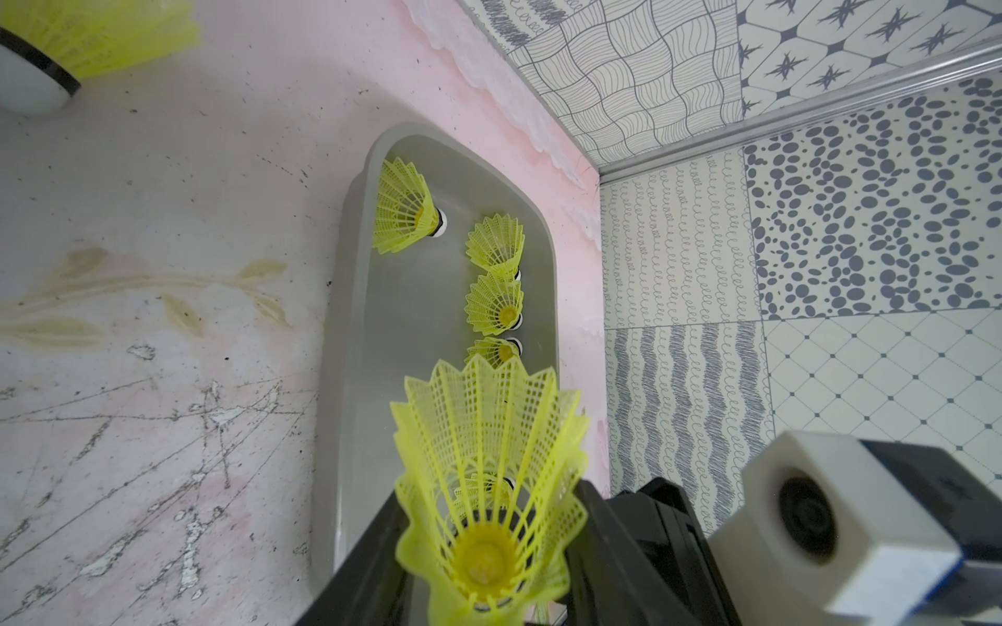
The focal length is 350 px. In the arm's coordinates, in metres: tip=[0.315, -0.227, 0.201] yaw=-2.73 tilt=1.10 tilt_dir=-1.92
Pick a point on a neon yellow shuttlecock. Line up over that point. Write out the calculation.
Neon yellow shuttlecock: at (488, 435)
Going straight down, the gripper lands at: (235, 445)
Error right in the picture: about 0.012 m
Error up in the picture: about 0.014 m
Picture right, in the arm's axes = (cos(yaw), sin(yaw)) = (cos(-2.73), sin(-2.73)) = (-0.916, -0.400)
Picture up, in the arm's axes = (-sin(yaw), cos(yaw)) = (0.400, -0.916)
Move = error right * picture right + error up * picture up = 0.012 * (-0.916, -0.400) + 0.014 * (0.400, -0.916) = (-0.005, -0.018) m
Goal = tip + move = (0.315, -0.227) + (-0.005, -0.018) = (0.310, -0.245) m
Distance to move = sqrt((-0.005)^2 + (-0.018)^2) = 0.019 m
Lined up already (within 0.02 m)? 0.019 < 0.02, so yes
